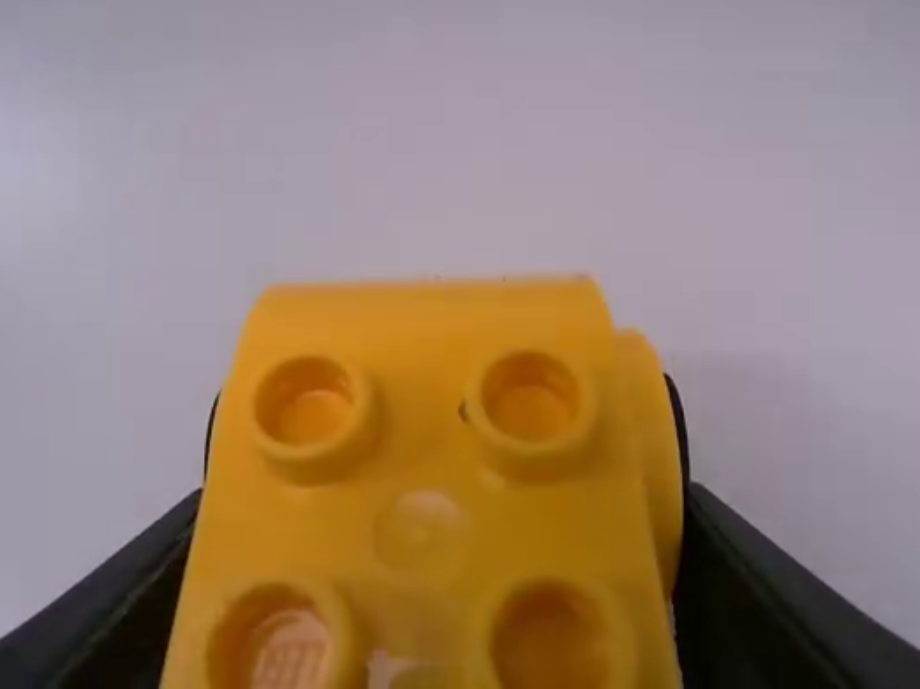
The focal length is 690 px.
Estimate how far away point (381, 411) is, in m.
0.07
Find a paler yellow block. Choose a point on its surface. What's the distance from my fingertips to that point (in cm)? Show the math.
Where the fingertips would meet: pixel (451, 527), depth: about 9.5 cm
Paler yellow block: pixel (441, 503), depth: about 6.7 cm
Forward = object depth - fingertip depth = 6.7 - 9.5 = -2.8 cm
Right of the fingertips: about -0.1 cm
Down from the fingertips: about -1.3 cm
Total distance = sqrt(forward^2 + right^2 + down^2) = sqrt((-2.8)^2 + (-0.1)^2 + (-1.3)^2) = 3.1 cm
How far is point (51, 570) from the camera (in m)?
0.12
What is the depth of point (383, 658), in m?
0.06
